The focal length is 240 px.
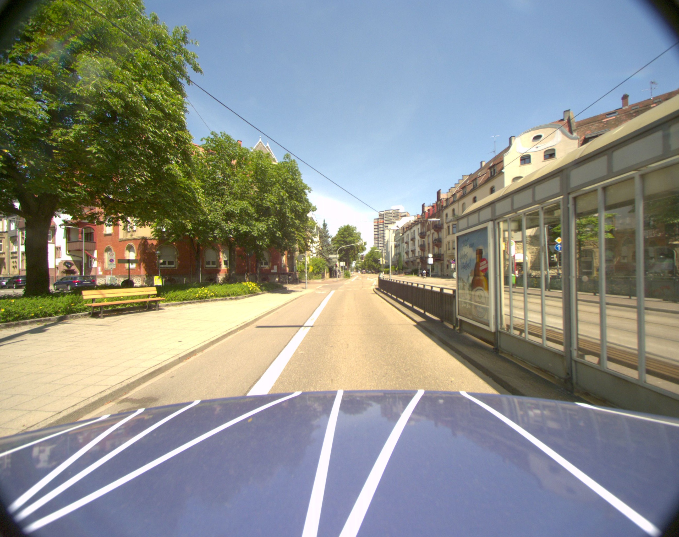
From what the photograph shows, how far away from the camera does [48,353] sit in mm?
4806

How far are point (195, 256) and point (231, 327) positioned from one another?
25.6 meters

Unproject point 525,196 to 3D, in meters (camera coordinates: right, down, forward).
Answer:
(2.47, -1.00, 3.20)

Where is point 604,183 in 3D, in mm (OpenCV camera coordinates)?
(2491, -825, 2253)

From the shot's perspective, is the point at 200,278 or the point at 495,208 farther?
the point at 200,278

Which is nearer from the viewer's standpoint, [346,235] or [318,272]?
[318,272]

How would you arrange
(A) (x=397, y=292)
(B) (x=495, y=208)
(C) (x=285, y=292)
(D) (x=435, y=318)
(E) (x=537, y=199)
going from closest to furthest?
(E) (x=537, y=199) < (B) (x=495, y=208) < (D) (x=435, y=318) < (A) (x=397, y=292) < (C) (x=285, y=292)

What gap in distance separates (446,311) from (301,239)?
23.5m

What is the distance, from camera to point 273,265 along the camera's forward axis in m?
33.5

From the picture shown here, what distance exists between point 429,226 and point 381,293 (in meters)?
54.4

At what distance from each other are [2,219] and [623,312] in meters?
22.4

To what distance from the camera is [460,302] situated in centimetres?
510

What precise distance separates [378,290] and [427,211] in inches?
2205

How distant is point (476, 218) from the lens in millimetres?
4441

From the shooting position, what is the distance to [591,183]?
7.71 ft

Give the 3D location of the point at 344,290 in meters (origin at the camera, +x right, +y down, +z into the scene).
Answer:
(0.35, 1.69, 21.38)

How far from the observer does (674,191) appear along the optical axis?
71.6 inches

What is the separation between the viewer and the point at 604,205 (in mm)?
2253

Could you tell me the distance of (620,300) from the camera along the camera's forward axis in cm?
1045

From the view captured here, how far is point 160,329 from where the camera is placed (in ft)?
22.2

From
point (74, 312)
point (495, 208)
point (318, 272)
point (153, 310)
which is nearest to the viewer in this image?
point (495, 208)

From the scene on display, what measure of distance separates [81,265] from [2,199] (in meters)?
39.0
